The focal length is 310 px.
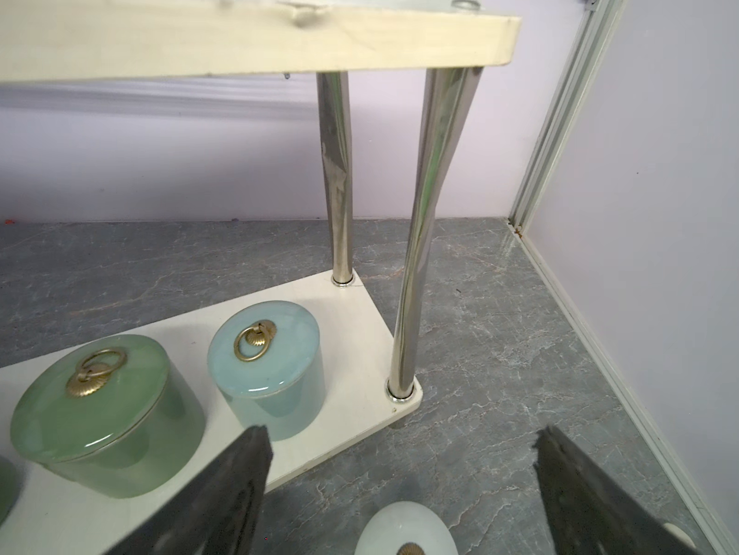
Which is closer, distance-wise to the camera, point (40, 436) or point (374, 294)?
point (40, 436)

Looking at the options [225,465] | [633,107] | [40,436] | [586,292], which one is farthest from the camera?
[586,292]

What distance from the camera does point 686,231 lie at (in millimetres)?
332

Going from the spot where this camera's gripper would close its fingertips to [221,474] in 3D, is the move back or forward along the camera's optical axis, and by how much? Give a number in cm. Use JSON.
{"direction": "back", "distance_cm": 1.7}

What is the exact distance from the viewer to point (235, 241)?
1.869 ft

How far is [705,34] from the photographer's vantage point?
0.988ft

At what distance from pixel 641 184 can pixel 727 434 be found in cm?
28.8

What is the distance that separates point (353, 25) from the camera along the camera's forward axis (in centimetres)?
9.0

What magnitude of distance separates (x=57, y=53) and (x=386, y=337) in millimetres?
321

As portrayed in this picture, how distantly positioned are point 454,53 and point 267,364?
0.682 ft

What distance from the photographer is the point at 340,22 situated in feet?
0.290

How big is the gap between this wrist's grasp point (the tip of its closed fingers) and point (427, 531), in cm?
18.0

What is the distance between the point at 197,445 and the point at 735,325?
0.534m

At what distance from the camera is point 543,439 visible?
0.088 m

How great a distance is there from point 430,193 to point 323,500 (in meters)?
0.294

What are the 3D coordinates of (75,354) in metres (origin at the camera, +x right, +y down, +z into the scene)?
(-0.198, 0.049, 0.234)

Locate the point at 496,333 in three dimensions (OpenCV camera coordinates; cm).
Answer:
(19.3, 7.8, 45.3)

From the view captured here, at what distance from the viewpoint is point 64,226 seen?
0.575 metres

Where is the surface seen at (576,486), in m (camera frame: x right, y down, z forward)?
(0.049, 0.046, 0.069)

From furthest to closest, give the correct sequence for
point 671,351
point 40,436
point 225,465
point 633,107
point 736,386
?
point 633,107, point 671,351, point 736,386, point 40,436, point 225,465

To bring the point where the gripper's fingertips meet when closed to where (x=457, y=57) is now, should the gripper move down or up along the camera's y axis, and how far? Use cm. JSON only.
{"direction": "up", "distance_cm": 12.3}

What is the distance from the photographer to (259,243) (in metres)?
0.567

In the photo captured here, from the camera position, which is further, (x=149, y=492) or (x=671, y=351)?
(x=671, y=351)

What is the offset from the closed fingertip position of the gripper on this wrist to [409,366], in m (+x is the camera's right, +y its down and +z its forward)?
(0.027, 0.026, 0.183)

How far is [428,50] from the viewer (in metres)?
0.103

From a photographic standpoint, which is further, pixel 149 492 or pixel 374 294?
pixel 374 294

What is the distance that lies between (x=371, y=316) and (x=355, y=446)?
0.133 metres
